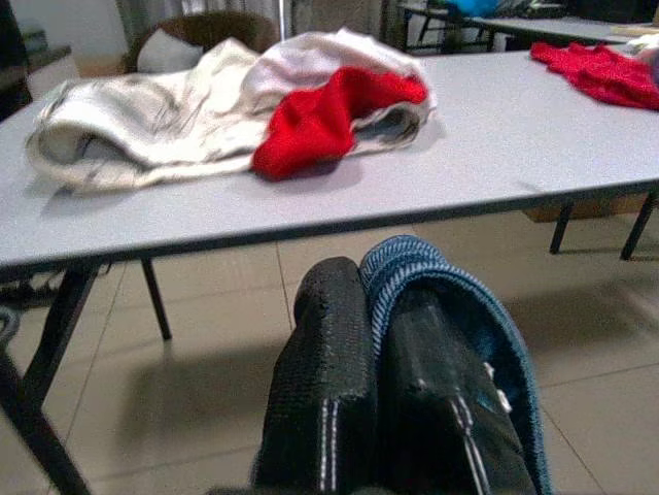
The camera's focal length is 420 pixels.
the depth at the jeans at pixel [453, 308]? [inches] 3.0
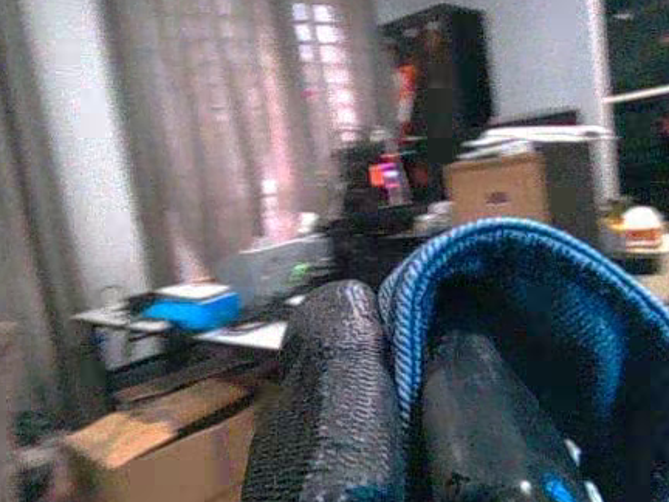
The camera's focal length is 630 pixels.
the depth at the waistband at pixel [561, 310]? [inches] 3.4
